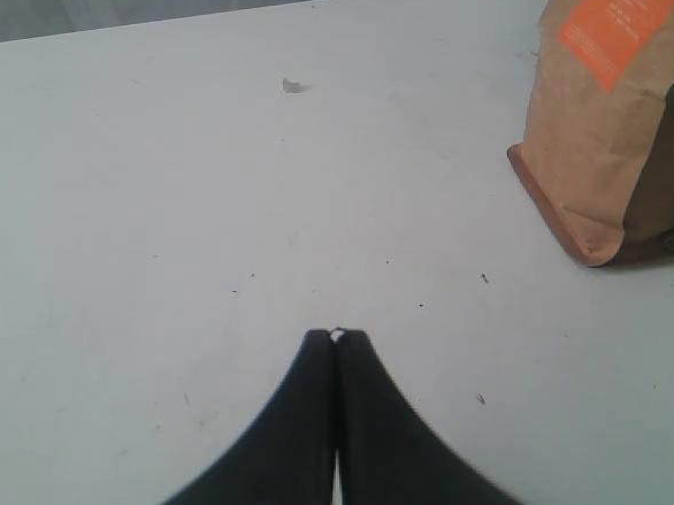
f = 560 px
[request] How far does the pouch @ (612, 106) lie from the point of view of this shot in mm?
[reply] 272 mm
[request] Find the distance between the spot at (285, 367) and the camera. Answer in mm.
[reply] 292 mm
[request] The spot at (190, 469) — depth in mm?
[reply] 260 mm
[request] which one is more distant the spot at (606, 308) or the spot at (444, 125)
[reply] the spot at (444, 125)
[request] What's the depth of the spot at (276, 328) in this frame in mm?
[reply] 311 mm
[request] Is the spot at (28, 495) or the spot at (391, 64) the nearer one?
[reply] the spot at (28, 495)
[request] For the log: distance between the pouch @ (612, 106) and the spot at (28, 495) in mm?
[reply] 323 mm
